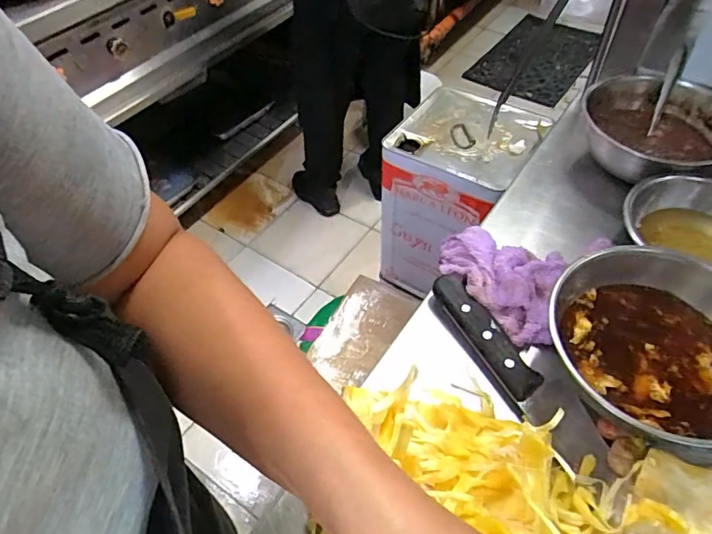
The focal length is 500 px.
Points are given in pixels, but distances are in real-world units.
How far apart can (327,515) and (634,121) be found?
1.971 feet

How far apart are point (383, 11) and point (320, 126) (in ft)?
1.987

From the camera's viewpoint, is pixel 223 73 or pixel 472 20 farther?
pixel 472 20

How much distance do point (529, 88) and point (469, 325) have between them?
6.369 ft

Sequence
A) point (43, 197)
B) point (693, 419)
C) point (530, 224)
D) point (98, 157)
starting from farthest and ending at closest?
1. point (530, 224)
2. point (693, 419)
3. point (98, 157)
4. point (43, 197)

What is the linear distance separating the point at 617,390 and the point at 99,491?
0.364 meters

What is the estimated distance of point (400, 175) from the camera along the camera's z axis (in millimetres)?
868

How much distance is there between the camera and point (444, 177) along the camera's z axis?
81.9cm

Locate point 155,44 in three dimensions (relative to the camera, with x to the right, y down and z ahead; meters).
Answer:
(-0.458, -0.508, 1.135)

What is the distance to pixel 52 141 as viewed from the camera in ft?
0.683

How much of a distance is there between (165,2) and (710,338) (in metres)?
1.215

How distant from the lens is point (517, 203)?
0.563 meters

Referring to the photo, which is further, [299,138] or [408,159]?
[299,138]

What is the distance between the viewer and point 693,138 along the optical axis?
58.4 cm

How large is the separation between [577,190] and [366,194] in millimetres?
1243

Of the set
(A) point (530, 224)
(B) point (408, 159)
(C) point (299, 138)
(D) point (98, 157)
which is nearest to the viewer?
(D) point (98, 157)

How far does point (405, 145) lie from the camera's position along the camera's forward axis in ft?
2.868

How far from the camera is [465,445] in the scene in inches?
14.88

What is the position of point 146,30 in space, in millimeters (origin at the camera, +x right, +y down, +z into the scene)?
(-471, -532, 1116)

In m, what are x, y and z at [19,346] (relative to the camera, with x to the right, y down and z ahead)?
(-0.116, 0.027, 0.171)

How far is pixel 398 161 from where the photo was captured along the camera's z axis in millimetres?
850

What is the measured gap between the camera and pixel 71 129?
0.721 ft

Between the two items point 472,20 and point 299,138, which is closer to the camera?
point 299,138
